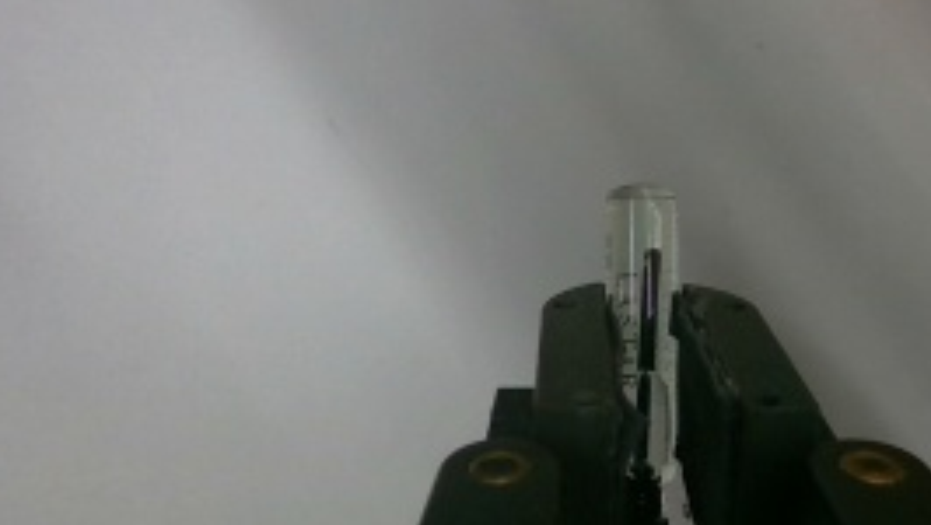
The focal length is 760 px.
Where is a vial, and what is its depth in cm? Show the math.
Location: (638, 204)
Edge pixels: (642, 187), (642, 474)
Apparent size = 474 - 187 = 287 px
Physical size ≈ 3.3 cm
Distance = focal length · physical size / apparent size = 760 · 3.3 / 287 = 8.7 cm
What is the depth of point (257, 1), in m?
0.173
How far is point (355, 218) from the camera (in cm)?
17.0
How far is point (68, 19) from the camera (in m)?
0.171
